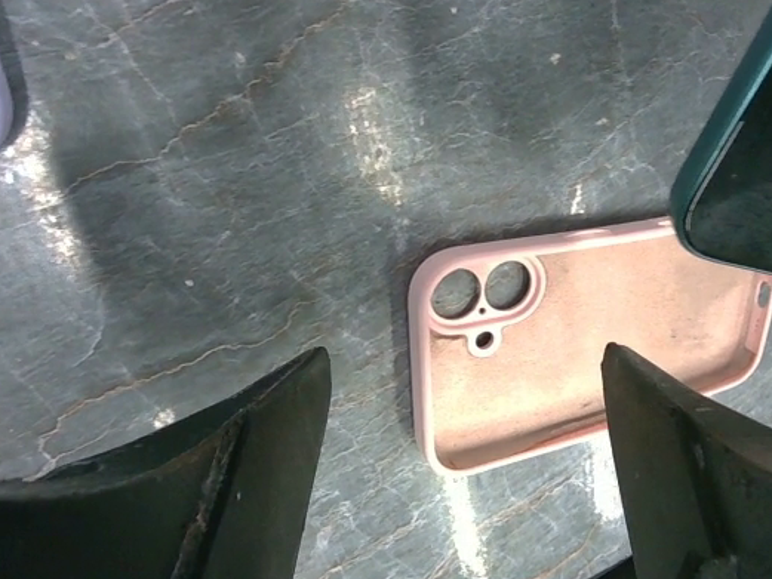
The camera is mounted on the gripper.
Operator: Is the soft pink silicone phone case seen at 504,382 within a radius of 9 cm around the gripper fingertips?
Robot: yes
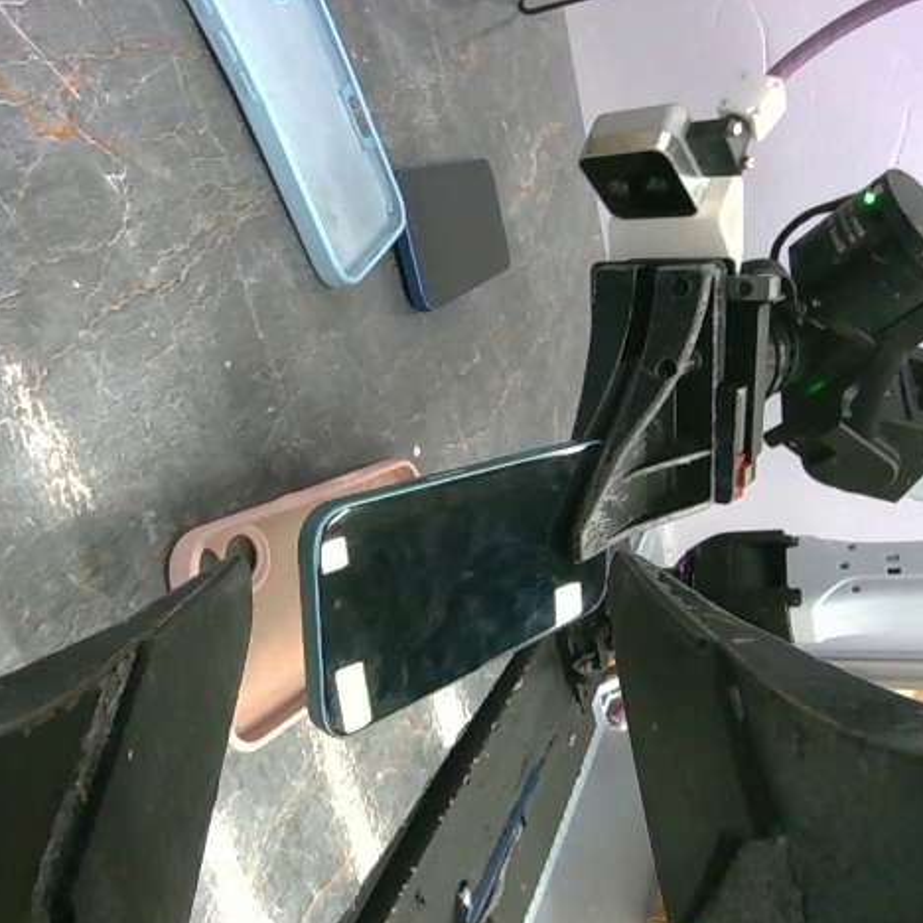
Operator: Is the phone seen at 432,576 within a radius of 4.5 cm around the gripper fingertips?
Robot: no
